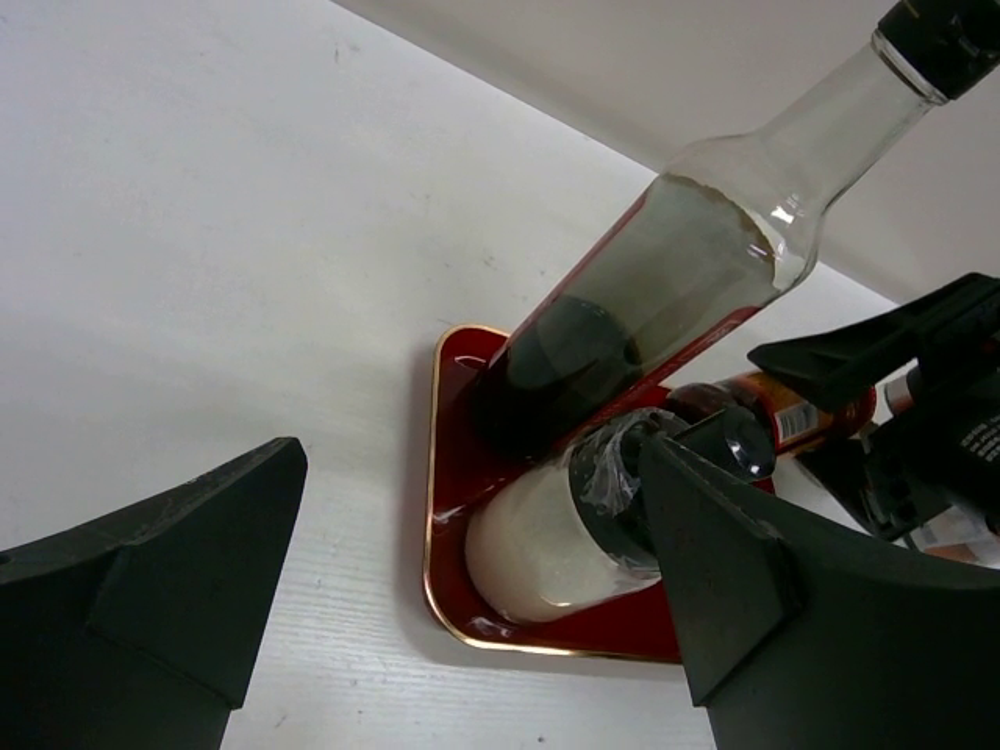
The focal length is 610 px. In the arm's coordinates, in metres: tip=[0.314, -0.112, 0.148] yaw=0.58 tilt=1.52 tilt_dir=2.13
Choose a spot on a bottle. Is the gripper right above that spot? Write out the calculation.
Bottle: at (721, 235)
Going straight down, the gripper lands at: (312, 600)
Gap right in the image ≈ 0.074 m
Gap up in the image ≈ 0.085 m
Image right, in the arm's axes = (cos(yaw), sin(yaw)) = (cos(0.58), sin(0.58)) = (0.836, 0.548)
Image up, in the arm's axes = (-sin(yaw), cos(yaw)) = (-0.548, 0.836)
Move = gap right × image right + gap up × image up = 0.074 × (0.836, 0.548) + 0.085 × (-0.548, 0.836) = (0.015, 0.112) m
Target = tip + move = (0.314, -0.112) + (0.015, 0.112) = (0.329, 0.000) m
Length of the move = √(0.015² + 0.112²) = 0.113 m
Lined up (within 0.02 m)? 0.113 ≥ 0.02, so no
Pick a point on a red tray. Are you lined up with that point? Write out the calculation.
Red tray: at (630, 625)
Going straight down, the gripper lands at: (312, 600)
Gap right in the image ≈ 0.162 m
Gap up in the image ≈ 0.010 m, ignoring height (the point only appears below the landing spot because of the viewpoint)
Image right, in the arm's axes = (cos(yaw), sin(yaw)) = (cos(0.58), sin(0.58)) = (0.836, 0.548)
Image up, in the arm's axes = (-sin(yaw), cos(yaw)) = (-0.548, 0.836)
Move = gap right × image right + gap up × image up = 0.162 × (0.836, 0.548) + 0.010 × (-0.548, 0.836) = (0.130, 0.097) m
Target = tip + move = (0.314, -0.112) + (0.130, 0.097) = (0.444, -0.015) m
Length of the move = √(0.130² + 0.097²) = 0.162 m
Lined up (within 0.02 m)? 0.162 ≥ 0.02, so no
